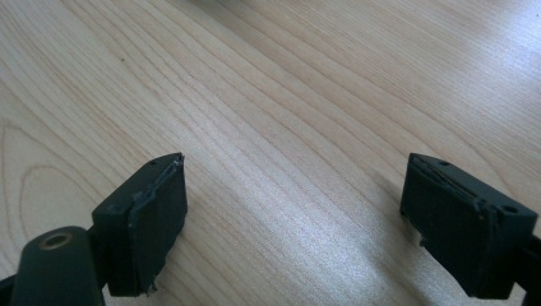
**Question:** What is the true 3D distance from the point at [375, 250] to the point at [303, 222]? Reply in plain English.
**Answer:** From the point at [375, 250] to the point at [303, 222] it is 2.7 cm.

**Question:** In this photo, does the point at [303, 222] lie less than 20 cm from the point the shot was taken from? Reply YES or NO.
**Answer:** YES

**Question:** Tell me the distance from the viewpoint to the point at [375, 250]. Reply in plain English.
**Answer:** The depth of the point at [375, 250] is 9.6 cm.

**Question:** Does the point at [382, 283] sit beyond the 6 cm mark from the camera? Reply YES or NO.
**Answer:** YES

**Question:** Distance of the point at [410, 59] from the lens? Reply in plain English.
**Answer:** The depth of the point at [410, 59] is 13.9 cm.

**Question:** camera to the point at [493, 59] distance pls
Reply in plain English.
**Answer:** From the viewpoint of this photo, the point at [493, 59] is 13.9 cm away.

